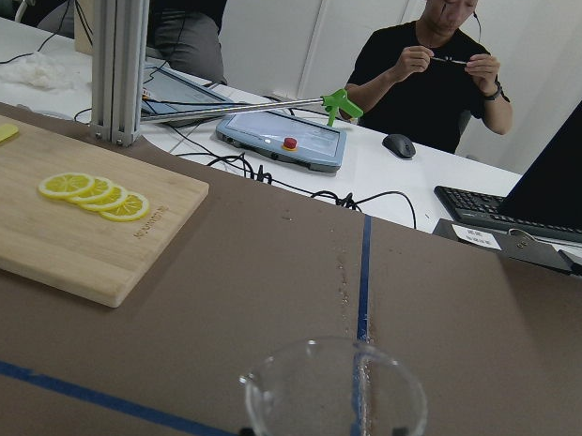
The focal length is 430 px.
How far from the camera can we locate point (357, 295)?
0.51 meters

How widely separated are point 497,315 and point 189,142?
2.254 feet

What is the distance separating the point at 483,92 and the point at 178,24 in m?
1.03

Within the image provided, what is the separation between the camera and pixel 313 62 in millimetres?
2413

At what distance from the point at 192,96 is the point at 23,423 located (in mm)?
905

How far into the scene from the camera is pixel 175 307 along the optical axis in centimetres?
42.8

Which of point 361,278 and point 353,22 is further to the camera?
point 353,22

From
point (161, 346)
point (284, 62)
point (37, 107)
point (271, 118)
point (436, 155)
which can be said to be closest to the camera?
point (161, 346)

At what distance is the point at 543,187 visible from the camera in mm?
670

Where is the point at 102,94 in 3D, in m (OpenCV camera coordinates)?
(-0.263, -0.174, 0.606)

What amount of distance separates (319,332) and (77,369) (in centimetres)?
22.5

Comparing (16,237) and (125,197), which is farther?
(125,197)

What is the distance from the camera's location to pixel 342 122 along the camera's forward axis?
1294 mm

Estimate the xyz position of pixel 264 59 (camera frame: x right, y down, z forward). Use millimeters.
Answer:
(-151, -896, 2444)

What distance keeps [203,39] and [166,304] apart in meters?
1.25

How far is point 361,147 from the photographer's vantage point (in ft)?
3.83

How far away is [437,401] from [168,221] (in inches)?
13.49

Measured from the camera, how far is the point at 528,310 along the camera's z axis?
570mm

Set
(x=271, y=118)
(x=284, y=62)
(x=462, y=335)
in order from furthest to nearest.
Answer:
(x=284, y=62), (x=271, y=118), (x=462, y=335)

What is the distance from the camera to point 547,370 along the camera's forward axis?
48.6 cm

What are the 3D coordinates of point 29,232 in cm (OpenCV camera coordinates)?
(-26.4, 1.4, 43.7)

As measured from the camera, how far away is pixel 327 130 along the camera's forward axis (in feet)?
3.69

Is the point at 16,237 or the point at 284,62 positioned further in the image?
the point at 284,62
